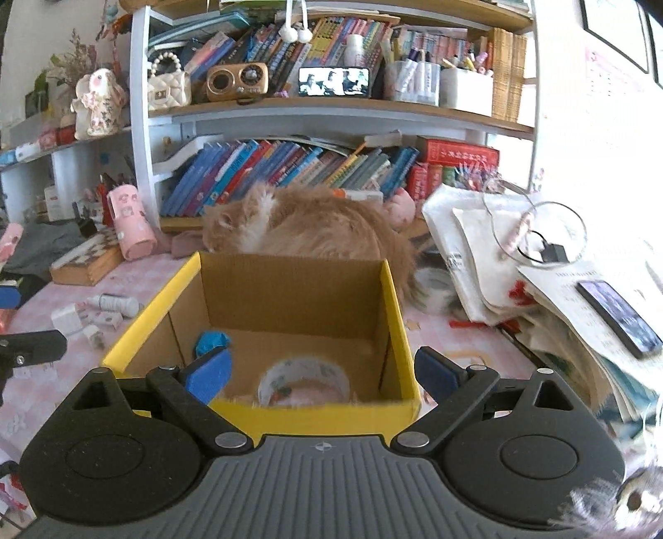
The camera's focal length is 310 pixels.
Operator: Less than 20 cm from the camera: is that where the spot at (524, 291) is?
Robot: Nope
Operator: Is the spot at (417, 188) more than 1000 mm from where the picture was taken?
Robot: Nope
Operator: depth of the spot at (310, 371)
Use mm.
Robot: 296 mm
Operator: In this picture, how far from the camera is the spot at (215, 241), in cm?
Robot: 58.2 cm
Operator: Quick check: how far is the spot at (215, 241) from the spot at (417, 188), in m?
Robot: 0.481 m
